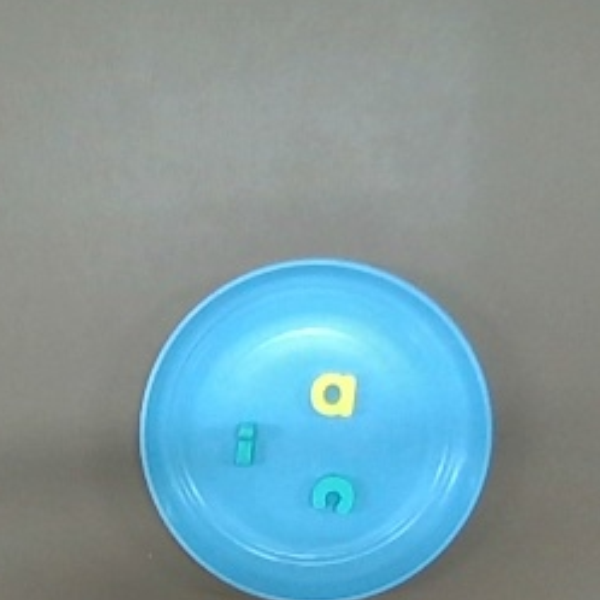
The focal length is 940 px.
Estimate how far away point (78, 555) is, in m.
0.57
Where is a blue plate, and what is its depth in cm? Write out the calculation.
Position in the image: (319, 410)
Edges: (140, 432), (492, 432)
Span in the image = 492 - 140 = 352 px
Real span ≈ 19.9 cm
Distance = focal length · real span / span in the image = 940 · 19.9 / 352 = 53.1 cm
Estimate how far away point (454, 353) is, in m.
0.52
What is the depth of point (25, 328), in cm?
54.3
